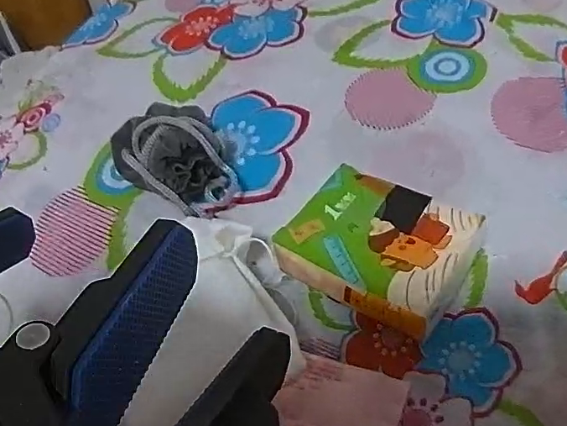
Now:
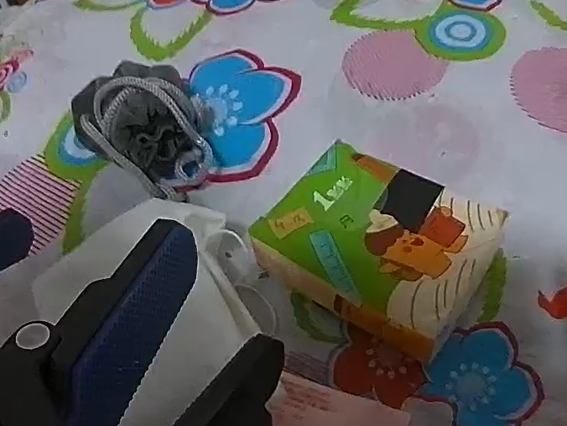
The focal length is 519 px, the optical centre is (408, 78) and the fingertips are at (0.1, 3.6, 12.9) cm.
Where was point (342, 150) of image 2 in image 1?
[347, 172]
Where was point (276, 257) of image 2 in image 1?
[295, 259]
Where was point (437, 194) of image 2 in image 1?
[426, 204]
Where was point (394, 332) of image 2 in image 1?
[394, 314]
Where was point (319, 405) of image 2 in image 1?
[333, 377]
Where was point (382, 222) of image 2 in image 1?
[382, 227]
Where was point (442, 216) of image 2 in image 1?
[430, 220]
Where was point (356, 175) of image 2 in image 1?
[359, 191]
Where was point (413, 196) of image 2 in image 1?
[407, 205]
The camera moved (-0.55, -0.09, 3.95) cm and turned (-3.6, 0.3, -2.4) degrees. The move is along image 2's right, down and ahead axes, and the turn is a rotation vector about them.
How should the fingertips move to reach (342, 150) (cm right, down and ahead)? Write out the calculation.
Same point in image 1: (347, 172)
Lens distortion: small
With the camera's turn undone = (347, 172) rotated by (3.6, -0.3, 2.4) degrees = (342, 136)
Disparity in y = 136 - 150 = -14 px
Pixels from centre = 136 - 78 = 58 px
Depth = (focal length × move down - pixels from centre × move ahead) / disparity = (519 × (-0.09) - 58 × 3.95) / (-14) = (-46.71 - 229.1) / (-14) = -275.81 / (-14) = 19.7 cm
Right of the camera = (x - centre x) × depth / focal length = (342 - 408) × 19.7 / 519 = -2.5 cm
Down from the camera = (y - centre y) × depth / focal length = (150 - 78) × 19.7 / 519 = 2.7 cm
Offset = (right, down, depth) - fingertips = (-2.5, 2.7, 19.7) - (0.1, 3.6, 12.9) = (-2.6, -0.9, 6.8) cm
Between the fingers? no
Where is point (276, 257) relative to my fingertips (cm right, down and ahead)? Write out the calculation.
Same point in image 1: (295, 259)
Lens distortion: large, but it has little effect on this depth
With the camera's turn undone = (295, 259) rotated by (3.6, -0.3, 2.4) degrees = (288, 219)
Disparity in y = 219 - 257 = -38 px
Pixels from centre = 219 - 78 = 141 px
Depth = (focal length × move down - pixels from centre × move ahead) / disparity = (519 × (-0.09) - 141 × 3.95) / (-38) = (-46.71 - 556.95) / (-38) = -603.66 / (-38) = 15.9 cm
Right of the camera ≈ -4.3 cm
Down from the camera ≈ 5.9 cm
Offset = (right, down, depth) - fingertips = (-4.3, 5.9, 15.9) - (0.1, 3.6, 12.9) = (-4.4, 2.3, 3.0) cm
Between the fingers? no
